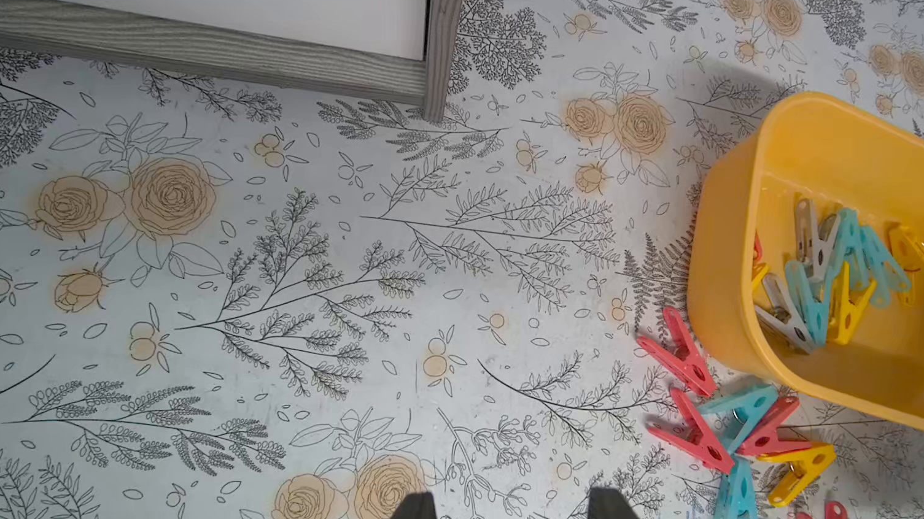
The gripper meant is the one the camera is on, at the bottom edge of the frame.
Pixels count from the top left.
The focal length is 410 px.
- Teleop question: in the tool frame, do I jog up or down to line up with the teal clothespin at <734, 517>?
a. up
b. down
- b
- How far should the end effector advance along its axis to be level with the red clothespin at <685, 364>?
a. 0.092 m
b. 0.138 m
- b
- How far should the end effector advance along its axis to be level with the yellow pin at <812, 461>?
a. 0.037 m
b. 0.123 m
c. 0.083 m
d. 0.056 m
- b
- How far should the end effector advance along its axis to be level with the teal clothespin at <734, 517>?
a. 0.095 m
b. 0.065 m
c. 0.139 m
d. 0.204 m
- a
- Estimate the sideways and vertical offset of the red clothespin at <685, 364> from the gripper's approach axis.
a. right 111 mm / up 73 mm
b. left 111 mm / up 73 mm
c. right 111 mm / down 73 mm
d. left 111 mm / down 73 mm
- c
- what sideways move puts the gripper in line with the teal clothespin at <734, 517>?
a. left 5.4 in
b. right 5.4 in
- b
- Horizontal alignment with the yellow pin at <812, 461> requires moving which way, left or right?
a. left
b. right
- b
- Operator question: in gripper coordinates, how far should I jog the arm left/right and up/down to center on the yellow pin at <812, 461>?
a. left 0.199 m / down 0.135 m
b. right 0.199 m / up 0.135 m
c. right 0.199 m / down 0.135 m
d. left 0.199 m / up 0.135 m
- c
